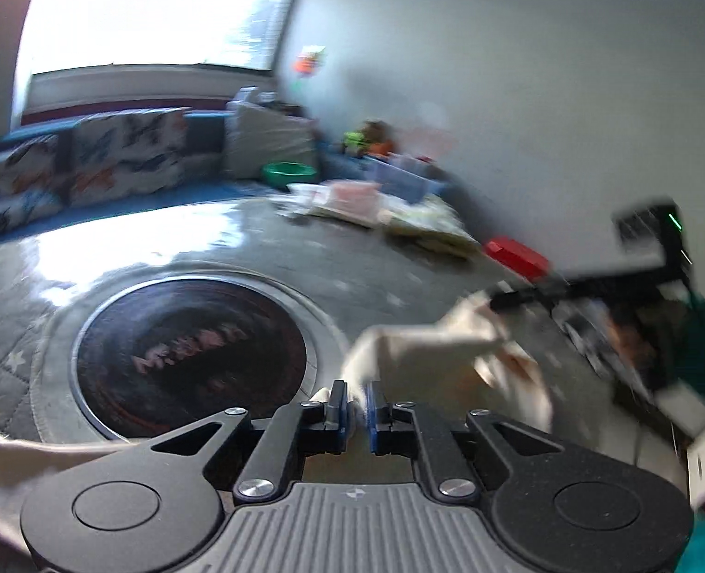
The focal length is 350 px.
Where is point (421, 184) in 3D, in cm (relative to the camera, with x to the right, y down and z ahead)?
(34.6, -52.0, 167.8)

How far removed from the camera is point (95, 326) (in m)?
0.266

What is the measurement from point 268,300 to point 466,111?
176.1cm

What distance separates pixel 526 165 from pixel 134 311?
69.17 inches

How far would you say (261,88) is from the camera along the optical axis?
2.528 m

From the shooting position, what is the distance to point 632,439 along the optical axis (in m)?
0.295

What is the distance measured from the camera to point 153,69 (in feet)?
5.864

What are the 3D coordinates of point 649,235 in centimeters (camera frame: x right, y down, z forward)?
(25.5, -4.8, 21.4)

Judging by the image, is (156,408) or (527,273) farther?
(527,273)

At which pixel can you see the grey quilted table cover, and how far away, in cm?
[309,258], 48.3 cm

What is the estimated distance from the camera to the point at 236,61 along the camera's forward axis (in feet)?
7.635

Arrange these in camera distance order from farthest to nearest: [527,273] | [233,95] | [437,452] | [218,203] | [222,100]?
[233,95] → [222,100] → [527,273] → [218,203] → [437,452]

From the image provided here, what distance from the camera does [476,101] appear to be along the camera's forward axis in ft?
5.237

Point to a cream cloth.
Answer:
[430,346]

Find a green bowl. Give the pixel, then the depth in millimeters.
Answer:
[288, 172], 1871 millimeters

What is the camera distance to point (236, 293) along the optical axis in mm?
373

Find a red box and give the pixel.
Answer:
(518, 255)

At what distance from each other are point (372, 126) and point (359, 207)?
5.367 ft

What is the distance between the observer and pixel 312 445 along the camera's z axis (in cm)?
9.9

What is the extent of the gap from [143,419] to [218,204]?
455 mm

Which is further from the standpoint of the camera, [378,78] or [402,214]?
[378,78]

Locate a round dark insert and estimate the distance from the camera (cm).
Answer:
(191, 346), 28.6 cm
